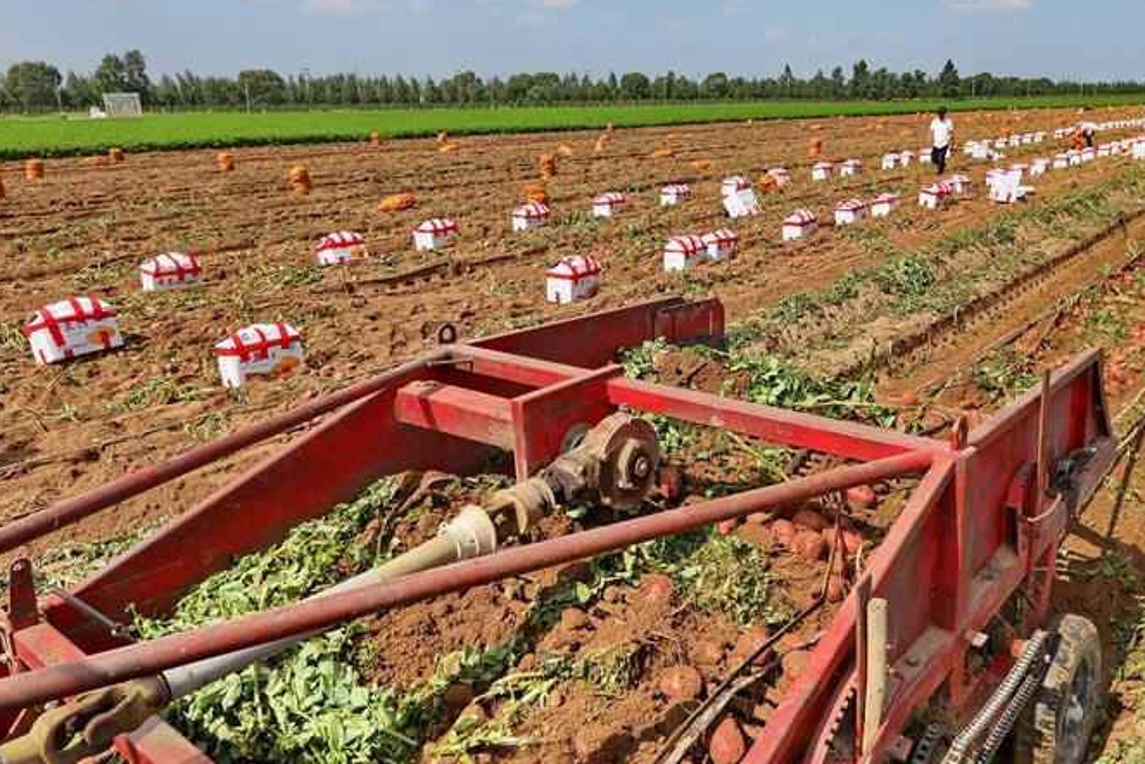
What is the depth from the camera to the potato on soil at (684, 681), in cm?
297.1
